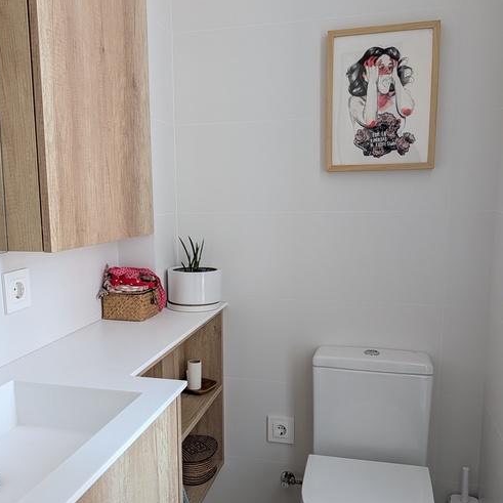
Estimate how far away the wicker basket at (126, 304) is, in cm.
176.6
